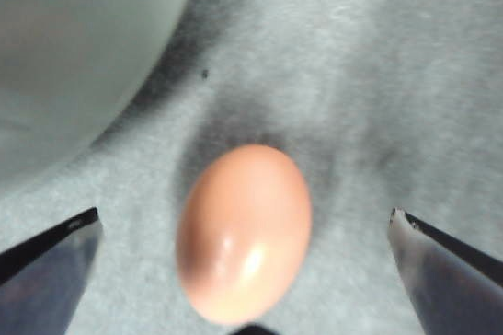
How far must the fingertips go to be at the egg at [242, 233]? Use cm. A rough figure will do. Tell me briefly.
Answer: Around 1 centimetre to the egg at [242, 233].
